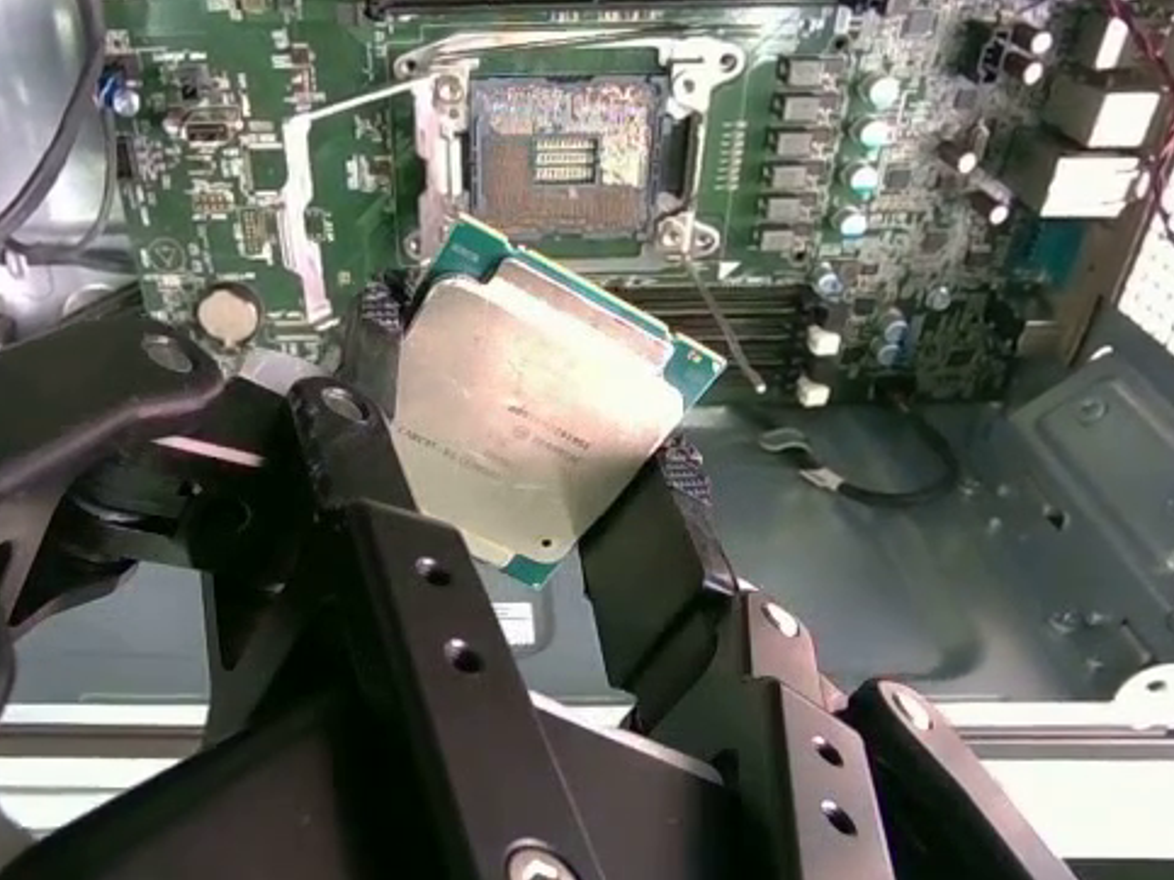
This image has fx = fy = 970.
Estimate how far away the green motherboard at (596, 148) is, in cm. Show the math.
Actual span ≈ 30.0 cm
Opposite edges: (120, 148), (1141, 148)
Span in pixels = 1141 − 120 = 1021 px
Depth = focal length × actual span ÷ span in pixels = 970 × 30.0 ÷ 1021 = 28.5 cm
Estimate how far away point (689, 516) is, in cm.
13.8
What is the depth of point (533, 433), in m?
0.146
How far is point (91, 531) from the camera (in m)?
0.102
